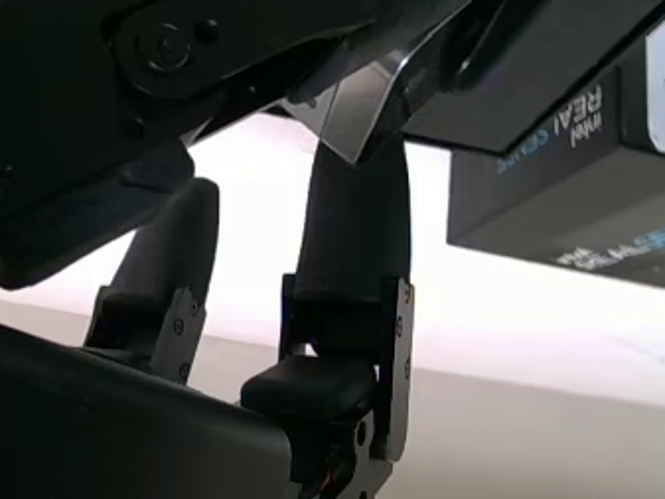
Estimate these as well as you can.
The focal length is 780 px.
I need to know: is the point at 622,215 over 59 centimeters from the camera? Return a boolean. False
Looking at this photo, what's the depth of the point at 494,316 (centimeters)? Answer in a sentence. From the lens, the point at 494,316 is about 52.1 centimeters away.
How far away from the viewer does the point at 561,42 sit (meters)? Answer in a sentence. Measured from the camera, the point at 561,42 is 0.163 meters away.
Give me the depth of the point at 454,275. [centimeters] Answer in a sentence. The point at 454,275 has a depth from the camera of 43.8 centimeters.
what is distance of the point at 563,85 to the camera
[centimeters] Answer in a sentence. Relative to the camera, the point at 563,85 sits at a depth of 17.7 centimeters.
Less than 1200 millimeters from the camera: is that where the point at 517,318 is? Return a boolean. True
